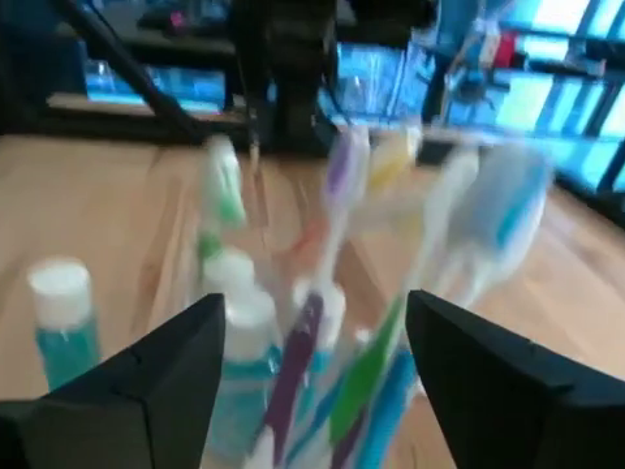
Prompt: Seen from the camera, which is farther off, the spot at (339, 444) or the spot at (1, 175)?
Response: spot at (1, 175)

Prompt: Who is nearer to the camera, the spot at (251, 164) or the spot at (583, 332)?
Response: spot at (583, 332)

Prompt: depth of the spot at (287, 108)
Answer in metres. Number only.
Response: 0.536

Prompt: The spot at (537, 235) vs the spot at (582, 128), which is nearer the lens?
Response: spot at (537, 235)

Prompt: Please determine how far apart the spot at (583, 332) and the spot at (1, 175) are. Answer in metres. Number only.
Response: 0.540

